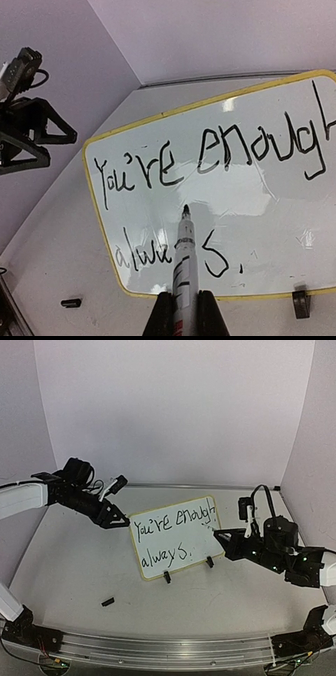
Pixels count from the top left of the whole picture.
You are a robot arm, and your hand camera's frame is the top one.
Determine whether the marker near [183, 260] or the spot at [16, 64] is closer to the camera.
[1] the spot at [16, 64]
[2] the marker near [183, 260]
2
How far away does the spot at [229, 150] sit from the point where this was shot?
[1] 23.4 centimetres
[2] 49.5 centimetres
1
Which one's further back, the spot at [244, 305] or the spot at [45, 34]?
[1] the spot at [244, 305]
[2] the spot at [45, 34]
2
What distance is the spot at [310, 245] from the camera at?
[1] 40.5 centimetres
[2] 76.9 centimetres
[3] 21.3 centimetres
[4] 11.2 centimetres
3
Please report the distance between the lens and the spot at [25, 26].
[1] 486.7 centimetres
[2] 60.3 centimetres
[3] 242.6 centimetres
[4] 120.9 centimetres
2
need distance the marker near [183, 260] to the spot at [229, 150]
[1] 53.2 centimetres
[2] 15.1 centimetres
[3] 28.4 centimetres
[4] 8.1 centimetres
2
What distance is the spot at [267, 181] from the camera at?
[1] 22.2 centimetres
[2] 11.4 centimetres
1
